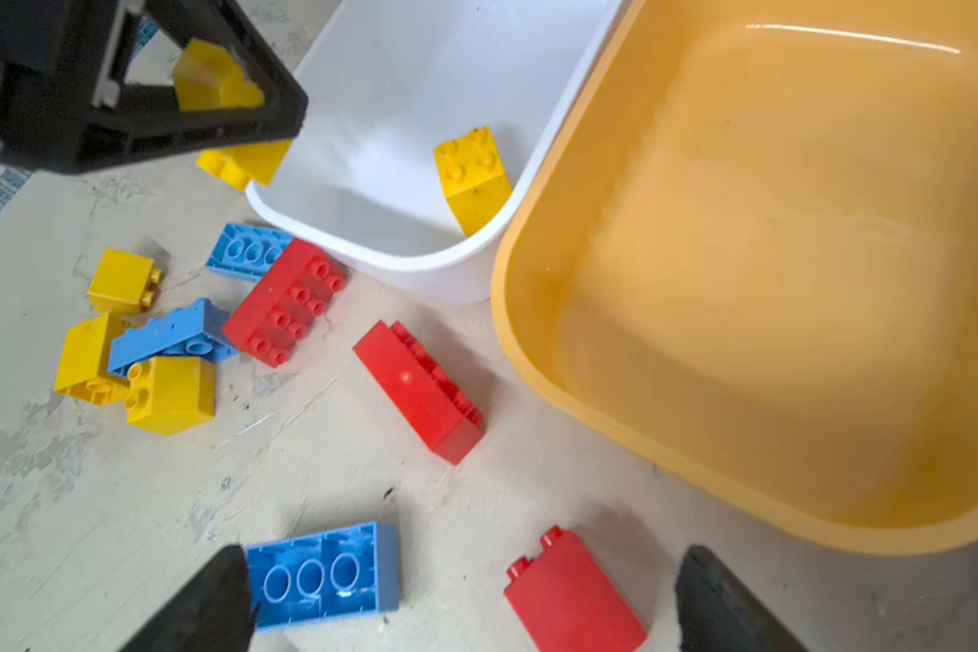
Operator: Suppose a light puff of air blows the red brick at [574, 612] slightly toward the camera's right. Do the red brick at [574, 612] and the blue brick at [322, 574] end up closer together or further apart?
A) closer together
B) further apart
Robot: B
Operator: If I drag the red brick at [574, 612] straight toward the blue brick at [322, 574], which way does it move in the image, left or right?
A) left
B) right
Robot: A
